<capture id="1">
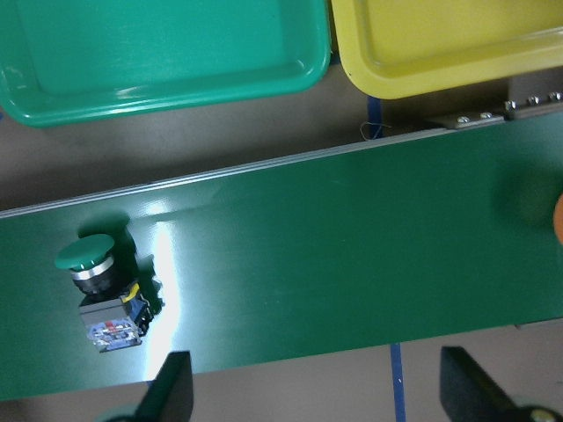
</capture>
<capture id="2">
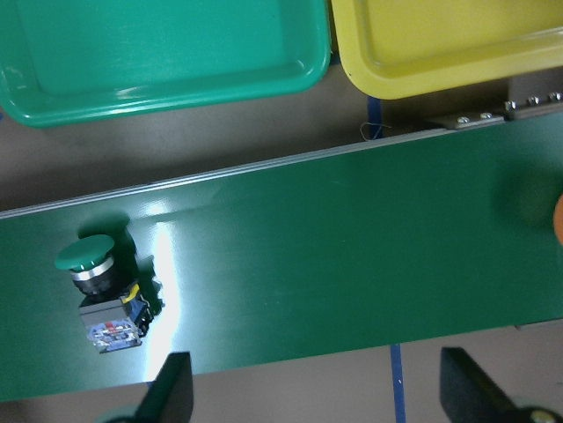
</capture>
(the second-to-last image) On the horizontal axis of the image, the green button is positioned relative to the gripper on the left.
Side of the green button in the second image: left.
